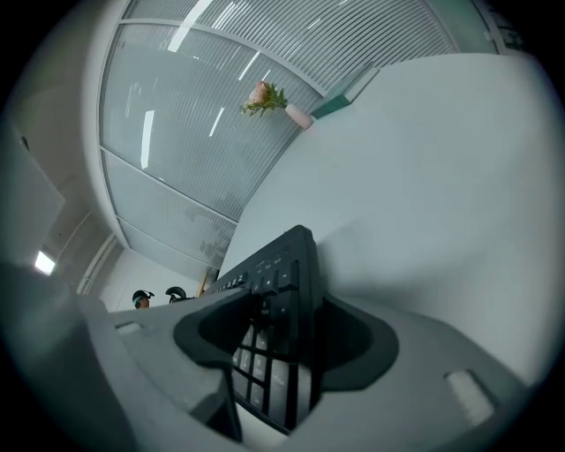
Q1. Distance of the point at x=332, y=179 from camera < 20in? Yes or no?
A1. Yes.

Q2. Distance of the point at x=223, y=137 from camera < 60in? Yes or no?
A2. Yes.

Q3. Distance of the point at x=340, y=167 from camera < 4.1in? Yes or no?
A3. No.

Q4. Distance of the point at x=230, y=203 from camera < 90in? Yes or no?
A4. Yes.

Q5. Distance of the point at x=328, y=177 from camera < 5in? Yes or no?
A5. No.

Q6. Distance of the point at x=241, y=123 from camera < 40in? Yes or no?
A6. Yes.

